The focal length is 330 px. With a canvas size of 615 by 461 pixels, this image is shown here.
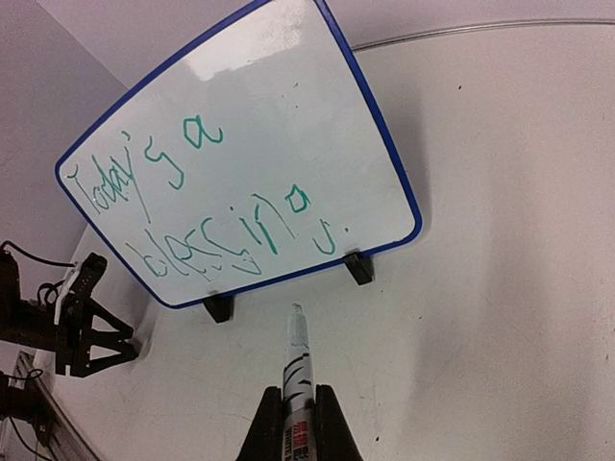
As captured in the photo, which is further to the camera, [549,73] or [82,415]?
[82,415]

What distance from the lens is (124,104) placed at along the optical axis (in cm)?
21.4

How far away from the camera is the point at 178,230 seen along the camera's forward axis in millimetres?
289

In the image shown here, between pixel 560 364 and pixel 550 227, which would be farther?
pixel 550 227

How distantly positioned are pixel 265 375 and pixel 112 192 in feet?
0.724

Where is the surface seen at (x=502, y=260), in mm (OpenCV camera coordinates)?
(162, 23, 233)

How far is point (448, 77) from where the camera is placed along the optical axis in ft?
1.177

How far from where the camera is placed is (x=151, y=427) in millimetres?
317

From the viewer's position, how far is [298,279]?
0.323 meters

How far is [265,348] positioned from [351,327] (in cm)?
8.7

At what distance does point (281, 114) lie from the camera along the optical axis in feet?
0.693

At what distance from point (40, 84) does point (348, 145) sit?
0.823 meters

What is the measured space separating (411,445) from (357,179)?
0.661 ft

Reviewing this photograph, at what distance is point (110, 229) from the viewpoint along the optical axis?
301 mm

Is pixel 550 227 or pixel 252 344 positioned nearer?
pixel 550 227

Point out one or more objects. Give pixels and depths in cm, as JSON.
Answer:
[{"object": "marker", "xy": [298, 346], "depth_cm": 11.2}]

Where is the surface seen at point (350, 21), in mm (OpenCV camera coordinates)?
(84, -359, 483)

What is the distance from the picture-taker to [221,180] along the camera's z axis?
249mm
